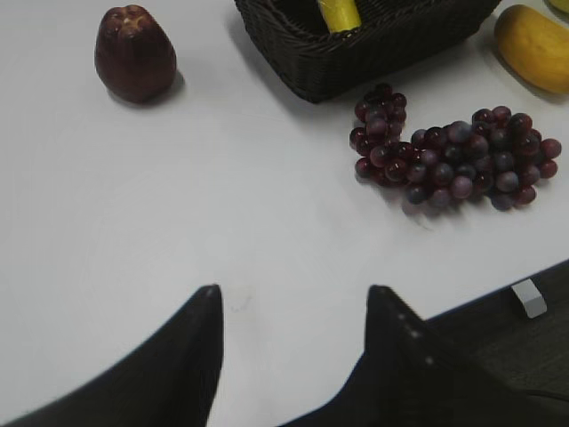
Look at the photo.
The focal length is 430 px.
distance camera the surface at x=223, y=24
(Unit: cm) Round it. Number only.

48

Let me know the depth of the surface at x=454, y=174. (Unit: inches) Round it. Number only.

14

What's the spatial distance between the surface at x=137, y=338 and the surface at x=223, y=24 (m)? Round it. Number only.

0.34

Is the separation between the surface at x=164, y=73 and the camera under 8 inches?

no

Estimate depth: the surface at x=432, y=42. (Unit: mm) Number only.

421

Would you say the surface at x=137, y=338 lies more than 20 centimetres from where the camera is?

yes

